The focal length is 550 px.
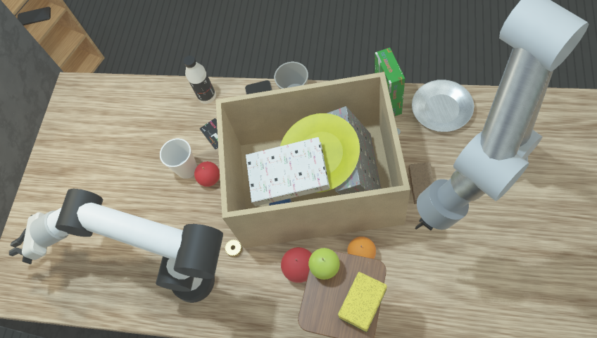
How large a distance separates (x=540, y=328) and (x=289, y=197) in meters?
0.620

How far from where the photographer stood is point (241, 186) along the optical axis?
55.02 inches

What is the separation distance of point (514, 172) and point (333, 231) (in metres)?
0.545

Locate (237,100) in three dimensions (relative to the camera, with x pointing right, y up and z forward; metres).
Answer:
(-0.143, 0.161, 1.285)

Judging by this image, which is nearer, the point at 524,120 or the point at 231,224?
the point at 524,120

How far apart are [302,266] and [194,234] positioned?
31.4 cm

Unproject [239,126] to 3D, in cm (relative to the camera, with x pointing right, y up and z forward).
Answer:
(-15.0, 10.8, 139.2)

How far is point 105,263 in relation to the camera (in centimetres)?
138.8

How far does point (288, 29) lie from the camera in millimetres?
2715

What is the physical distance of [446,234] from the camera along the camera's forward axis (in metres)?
1.312

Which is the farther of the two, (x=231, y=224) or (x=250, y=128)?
(x=250, y=128)

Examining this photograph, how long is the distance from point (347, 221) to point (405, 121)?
0.354m

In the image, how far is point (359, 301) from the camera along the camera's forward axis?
40.12 inches

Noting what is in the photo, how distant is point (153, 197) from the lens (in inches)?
57.12

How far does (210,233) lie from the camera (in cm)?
103.7

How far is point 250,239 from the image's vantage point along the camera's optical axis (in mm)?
1304

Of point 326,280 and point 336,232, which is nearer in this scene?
point 326,280

